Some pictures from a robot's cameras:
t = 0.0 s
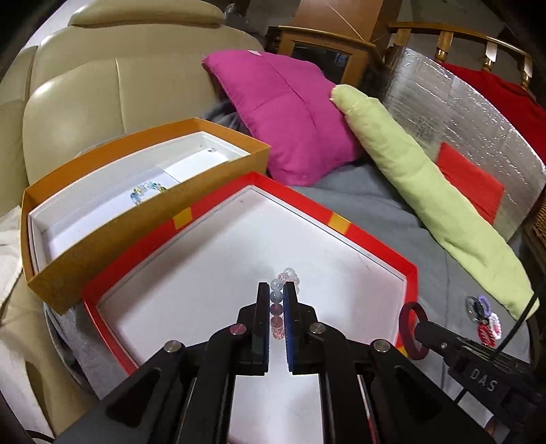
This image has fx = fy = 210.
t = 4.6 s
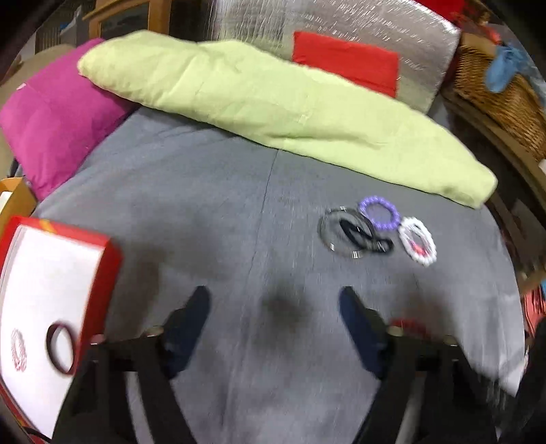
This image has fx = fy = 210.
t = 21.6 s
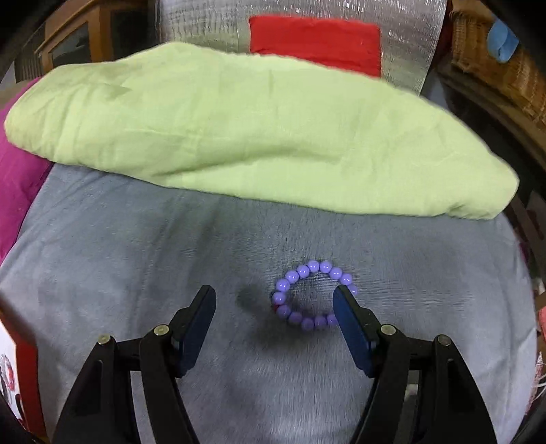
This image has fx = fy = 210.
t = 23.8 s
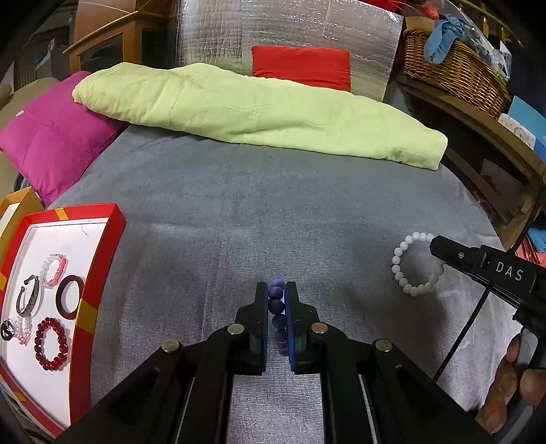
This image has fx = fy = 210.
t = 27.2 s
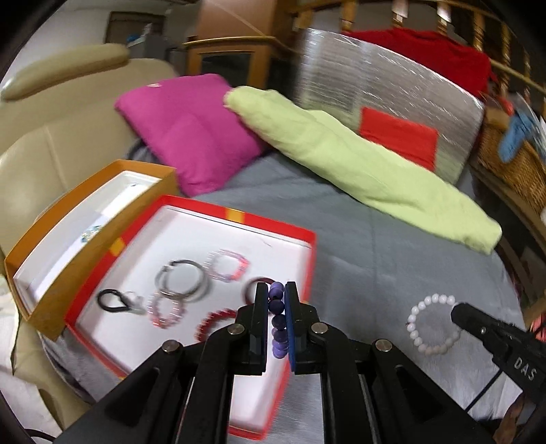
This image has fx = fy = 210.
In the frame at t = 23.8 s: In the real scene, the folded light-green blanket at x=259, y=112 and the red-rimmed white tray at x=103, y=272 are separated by 0.340 metres, point to point.
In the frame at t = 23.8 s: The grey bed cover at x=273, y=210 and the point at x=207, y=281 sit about 0.114 metres from each other.
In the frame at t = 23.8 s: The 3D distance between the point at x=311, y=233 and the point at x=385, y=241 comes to 0.096 metres.
